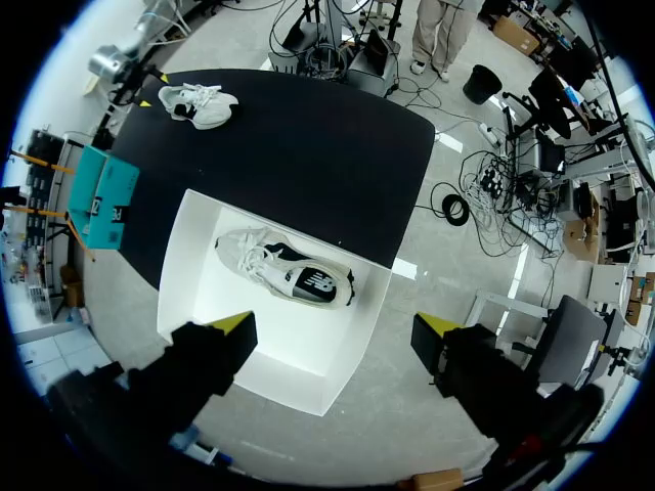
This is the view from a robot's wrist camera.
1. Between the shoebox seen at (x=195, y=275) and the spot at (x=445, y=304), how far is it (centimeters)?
131.3 cm
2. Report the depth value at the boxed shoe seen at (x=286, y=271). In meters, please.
0.351 m
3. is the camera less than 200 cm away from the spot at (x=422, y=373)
Yes
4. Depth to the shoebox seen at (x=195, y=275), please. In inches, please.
16.9 in
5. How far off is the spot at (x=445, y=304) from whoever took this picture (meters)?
1.178 m
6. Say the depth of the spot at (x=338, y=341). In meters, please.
0.442 m
